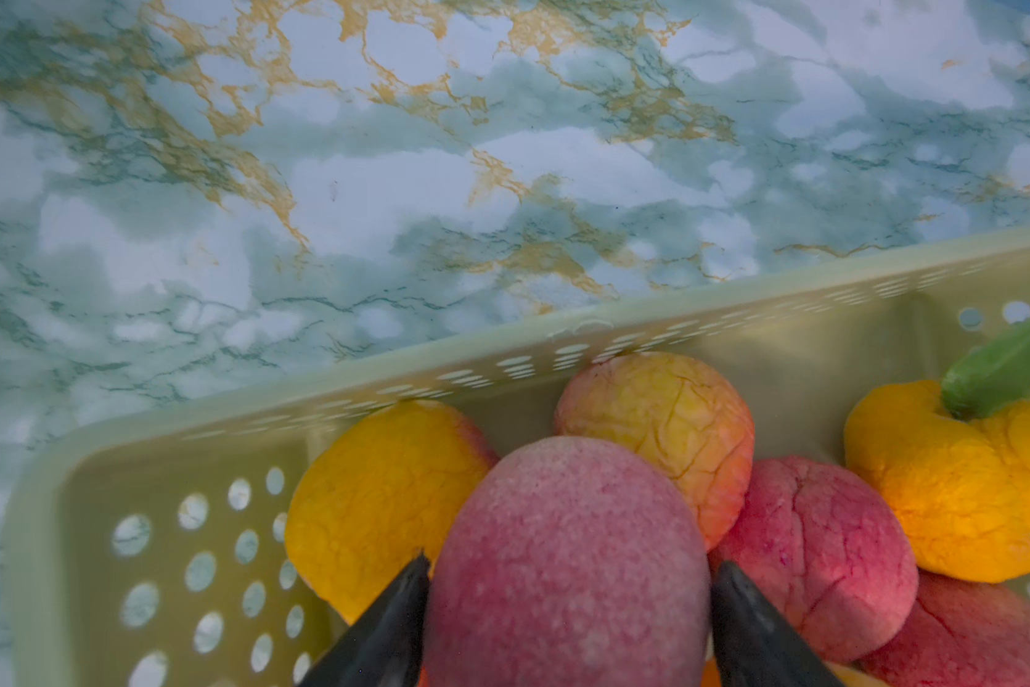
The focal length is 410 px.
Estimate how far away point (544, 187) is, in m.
0.18
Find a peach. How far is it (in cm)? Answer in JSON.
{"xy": [566, 618], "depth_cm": 6.9}
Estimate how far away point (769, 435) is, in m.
0.18
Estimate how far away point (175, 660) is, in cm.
9.8
